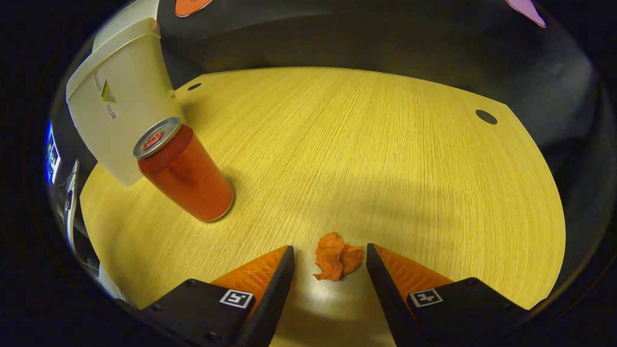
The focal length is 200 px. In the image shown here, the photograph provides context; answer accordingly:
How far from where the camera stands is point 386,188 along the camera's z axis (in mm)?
190

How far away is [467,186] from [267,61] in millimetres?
584

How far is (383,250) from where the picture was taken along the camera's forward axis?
0.410ft

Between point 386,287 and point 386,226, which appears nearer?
point 386,287

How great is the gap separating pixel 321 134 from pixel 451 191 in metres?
0.188

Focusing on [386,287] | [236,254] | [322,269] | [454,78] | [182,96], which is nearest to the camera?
[386,287]

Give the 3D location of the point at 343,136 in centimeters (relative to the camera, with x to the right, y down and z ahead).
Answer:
(4.7, -5.7, 25.0)

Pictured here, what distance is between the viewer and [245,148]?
257mm

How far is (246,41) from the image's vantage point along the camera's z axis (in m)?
0.400

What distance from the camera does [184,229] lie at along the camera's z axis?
0.181 metres

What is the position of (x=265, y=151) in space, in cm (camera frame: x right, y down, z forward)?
(-5.7, -3.3, 24.8)

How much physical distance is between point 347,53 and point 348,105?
0.706ft

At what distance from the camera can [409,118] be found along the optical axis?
263 mm

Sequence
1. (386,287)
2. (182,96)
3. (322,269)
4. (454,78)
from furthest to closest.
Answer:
(182,96) > (454,78) > (322,269) > (386,287)

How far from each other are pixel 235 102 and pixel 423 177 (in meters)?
0.373

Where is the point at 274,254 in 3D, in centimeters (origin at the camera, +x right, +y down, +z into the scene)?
(-2.7, 7.0, 13.2)

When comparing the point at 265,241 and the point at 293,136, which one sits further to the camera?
the point at 293,136

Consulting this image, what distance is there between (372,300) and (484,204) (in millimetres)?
178

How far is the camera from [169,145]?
11.3 centimetres

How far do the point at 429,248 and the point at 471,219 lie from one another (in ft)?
0.220

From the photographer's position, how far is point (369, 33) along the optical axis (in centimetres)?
29.7

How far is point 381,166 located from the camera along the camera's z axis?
0.688 feet

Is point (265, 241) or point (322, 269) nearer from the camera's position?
point (322, 269)
